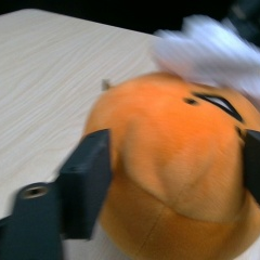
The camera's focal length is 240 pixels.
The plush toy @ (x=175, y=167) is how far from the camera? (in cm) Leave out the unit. 10
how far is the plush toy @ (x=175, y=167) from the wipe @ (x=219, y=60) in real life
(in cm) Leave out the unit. 7
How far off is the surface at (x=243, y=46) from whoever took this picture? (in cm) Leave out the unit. 12
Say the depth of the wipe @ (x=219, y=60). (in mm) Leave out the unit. 123
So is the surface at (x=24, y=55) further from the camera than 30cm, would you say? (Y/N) Y
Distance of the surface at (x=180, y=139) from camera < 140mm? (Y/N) Y
